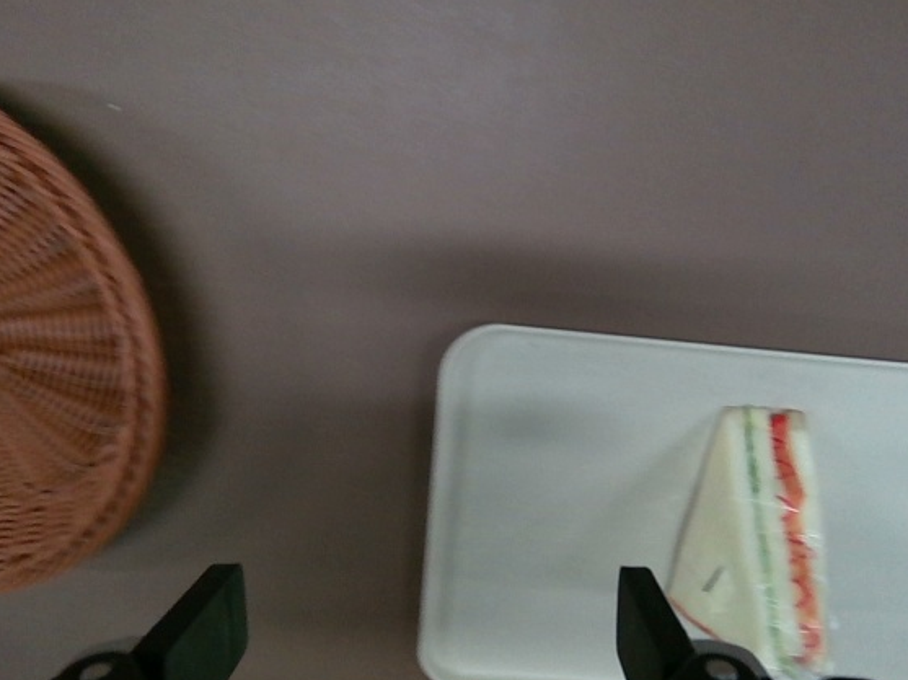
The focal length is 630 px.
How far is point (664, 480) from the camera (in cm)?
39.9
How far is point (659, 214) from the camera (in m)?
0.347
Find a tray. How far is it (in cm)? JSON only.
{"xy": [561, 509], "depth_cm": 40.4}
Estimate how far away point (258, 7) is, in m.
0.314
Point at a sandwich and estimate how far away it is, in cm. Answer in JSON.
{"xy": [757, 535], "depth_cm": 34.9}
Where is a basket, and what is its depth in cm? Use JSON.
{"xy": [41, 428], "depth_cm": 37.1}
